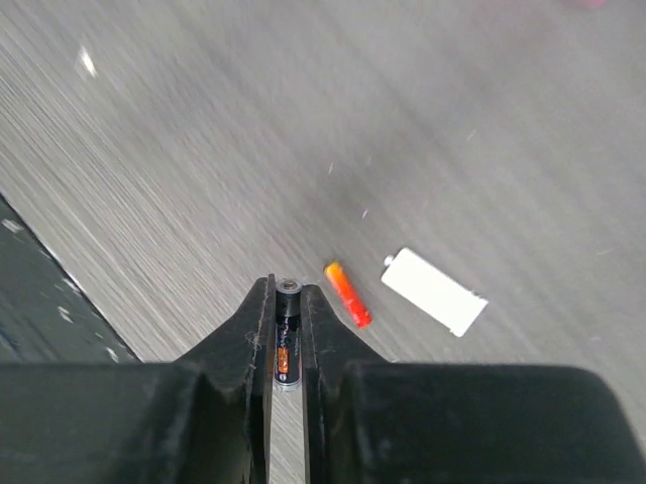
Query: Tell me the distance from the viewpoint to the point at (x=478, y=21). In inches, please.
Result: 10.2in
Query: Tell me the distance from the viewpoint to the point at (x=552, y=338). In inches, please.
Result: 10.8in
Query: Tell me the distance from the viewpoint to the point at (x=400, y=230). In inches, please.
Result: 10.6in
